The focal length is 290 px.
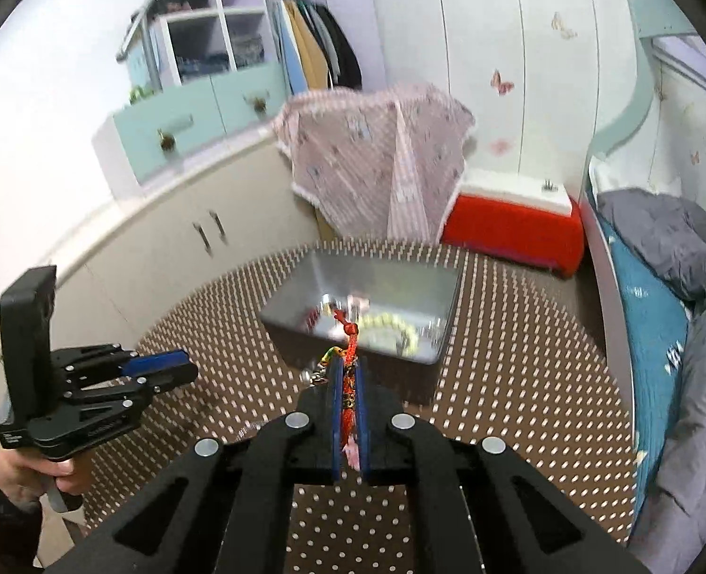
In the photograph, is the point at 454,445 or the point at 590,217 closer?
the point at 454,445

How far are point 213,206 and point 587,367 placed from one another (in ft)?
3.119

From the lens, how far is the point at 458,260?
33.7 cm

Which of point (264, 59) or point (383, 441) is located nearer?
point (383, 441)

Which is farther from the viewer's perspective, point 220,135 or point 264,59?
point 264,59

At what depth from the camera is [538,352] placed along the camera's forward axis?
0.225 m

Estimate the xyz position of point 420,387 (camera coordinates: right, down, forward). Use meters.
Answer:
(0.048, 0.070, 0.193)

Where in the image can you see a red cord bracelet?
(349, 386)

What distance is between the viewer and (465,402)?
210 mm

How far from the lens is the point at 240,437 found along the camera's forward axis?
0.209 meters

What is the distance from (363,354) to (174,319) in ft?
0.930

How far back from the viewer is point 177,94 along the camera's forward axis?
2.094 feet

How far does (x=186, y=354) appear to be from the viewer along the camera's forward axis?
0.696 feet

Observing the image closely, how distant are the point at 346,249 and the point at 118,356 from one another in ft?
0.985

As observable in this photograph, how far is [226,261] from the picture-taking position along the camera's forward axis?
91.3 centimetres

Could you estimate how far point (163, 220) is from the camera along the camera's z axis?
668 millimetres

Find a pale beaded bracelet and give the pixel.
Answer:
[387, 332]

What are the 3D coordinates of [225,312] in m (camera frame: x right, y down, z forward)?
(-0.155, 0.031, 0.329)

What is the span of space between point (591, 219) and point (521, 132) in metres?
0.554
